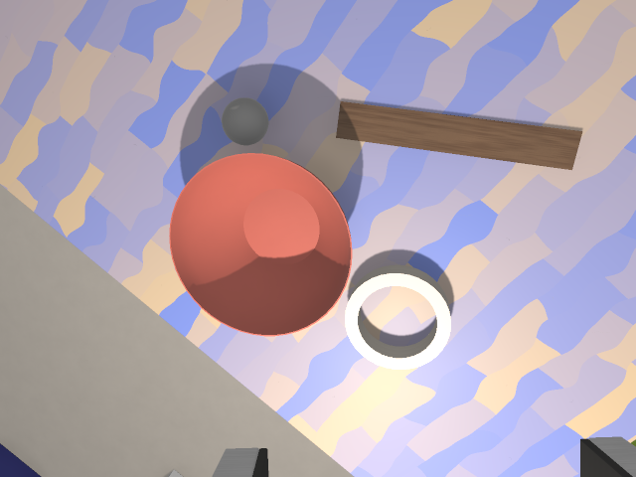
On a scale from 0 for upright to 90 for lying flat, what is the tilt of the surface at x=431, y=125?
roughly 90°
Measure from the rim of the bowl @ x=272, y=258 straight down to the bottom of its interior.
roughly 7.4 centimeters
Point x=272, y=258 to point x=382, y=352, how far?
roughly 14.5 centimeters
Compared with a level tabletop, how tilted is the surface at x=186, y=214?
roughly 70°
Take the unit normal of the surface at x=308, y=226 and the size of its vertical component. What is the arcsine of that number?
roughly 90°
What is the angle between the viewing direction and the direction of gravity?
roughly 20°
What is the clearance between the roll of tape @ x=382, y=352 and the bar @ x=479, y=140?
roughly 11.3 centimeters
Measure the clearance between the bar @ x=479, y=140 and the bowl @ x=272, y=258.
roughly 5.1 centimeters
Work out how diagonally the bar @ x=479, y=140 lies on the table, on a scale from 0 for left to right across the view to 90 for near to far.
roughly 7°
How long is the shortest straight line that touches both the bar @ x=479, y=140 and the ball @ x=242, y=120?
roughly 6.3 centimeters
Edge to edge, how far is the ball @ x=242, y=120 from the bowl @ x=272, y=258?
roughly 2.2 centimeters
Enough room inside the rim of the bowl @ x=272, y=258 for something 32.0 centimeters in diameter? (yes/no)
no
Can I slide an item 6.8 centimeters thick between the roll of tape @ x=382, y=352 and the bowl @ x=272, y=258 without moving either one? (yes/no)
no
